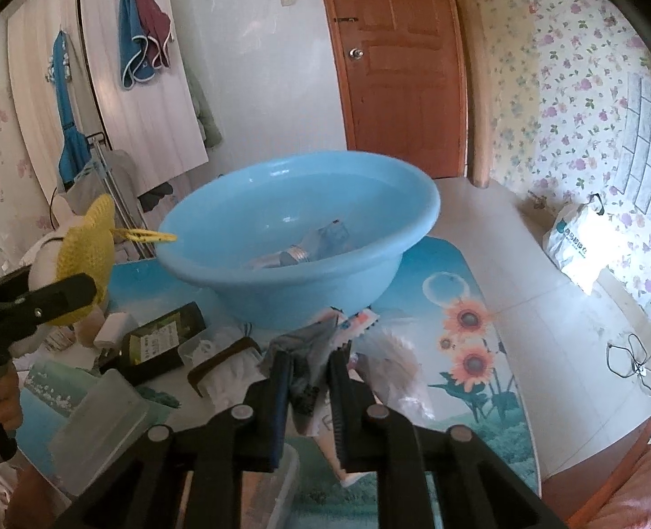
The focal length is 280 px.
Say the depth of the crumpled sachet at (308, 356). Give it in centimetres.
Depth: 10.9 cm.
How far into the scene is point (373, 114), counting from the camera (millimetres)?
Roughly 1455 mm from the viewpoint.
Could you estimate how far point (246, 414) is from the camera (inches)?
Looks like 2.8 in.
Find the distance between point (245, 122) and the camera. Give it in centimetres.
134.7 cm or so.
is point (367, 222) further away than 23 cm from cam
yep
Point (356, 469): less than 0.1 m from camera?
yep
